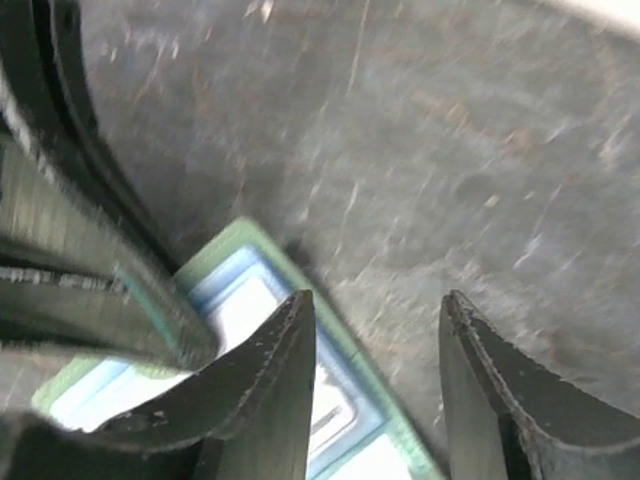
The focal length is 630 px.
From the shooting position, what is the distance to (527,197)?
0.20m

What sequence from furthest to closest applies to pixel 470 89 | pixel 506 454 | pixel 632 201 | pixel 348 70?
1. pixel 348 70
2. pixel 470 89
3. pixel 632 201
4. pixel 506 454

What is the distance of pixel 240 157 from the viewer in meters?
0.24

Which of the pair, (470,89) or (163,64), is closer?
(470,89)

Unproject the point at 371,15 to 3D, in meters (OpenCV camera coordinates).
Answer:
(0.020, -0.084, 0.234)

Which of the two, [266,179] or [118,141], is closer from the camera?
[266,179]

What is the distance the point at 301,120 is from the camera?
0.768 ft

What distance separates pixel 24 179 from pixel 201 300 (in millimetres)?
61

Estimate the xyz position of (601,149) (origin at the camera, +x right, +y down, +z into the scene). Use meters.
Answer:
(0.089, -0.029, 0.190)

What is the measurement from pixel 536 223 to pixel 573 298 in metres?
0.03

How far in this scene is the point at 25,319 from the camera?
199mm

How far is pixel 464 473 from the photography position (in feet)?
0.33

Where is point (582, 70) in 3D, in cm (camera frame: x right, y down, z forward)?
(8.7, -5.6, 19.8)

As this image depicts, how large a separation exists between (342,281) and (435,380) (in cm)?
4.5

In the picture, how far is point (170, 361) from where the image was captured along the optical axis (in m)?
0.20

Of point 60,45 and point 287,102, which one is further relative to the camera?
point 287,102

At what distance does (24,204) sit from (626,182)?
17.8 centimetres

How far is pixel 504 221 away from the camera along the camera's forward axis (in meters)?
0.20

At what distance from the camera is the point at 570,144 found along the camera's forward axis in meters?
0.19

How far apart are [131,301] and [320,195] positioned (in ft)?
0.24

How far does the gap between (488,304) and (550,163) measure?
0.05 m

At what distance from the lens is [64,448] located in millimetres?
40

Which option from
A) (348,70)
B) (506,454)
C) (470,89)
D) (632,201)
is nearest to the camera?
(506,454)
